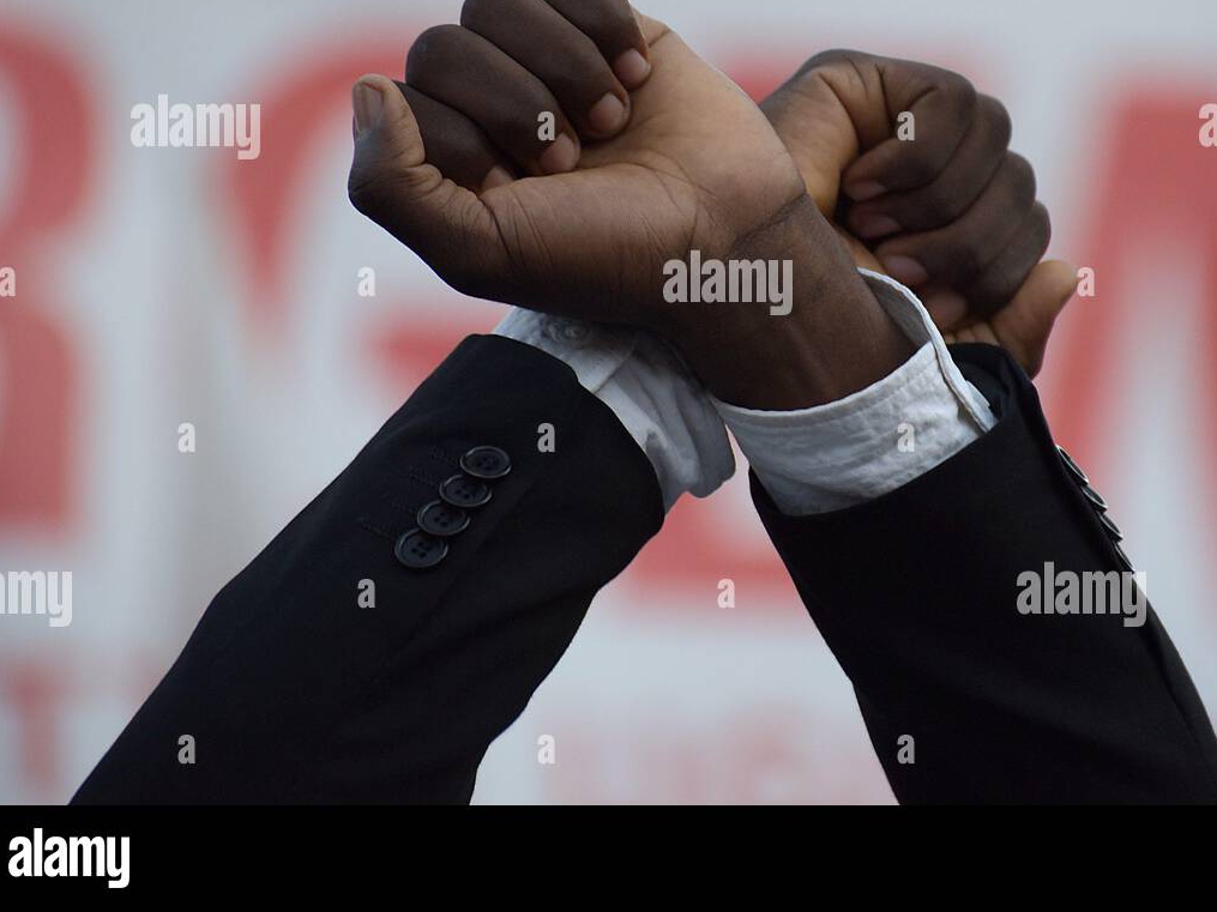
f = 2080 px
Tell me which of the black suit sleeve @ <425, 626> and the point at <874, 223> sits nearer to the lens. black suit sleeve @ <425, 626>
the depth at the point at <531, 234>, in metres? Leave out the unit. 0.773
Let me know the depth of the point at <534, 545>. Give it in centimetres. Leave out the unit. 80.7
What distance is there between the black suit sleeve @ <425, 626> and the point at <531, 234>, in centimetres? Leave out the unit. 15.2
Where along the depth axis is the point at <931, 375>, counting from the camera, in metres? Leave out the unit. 0.820
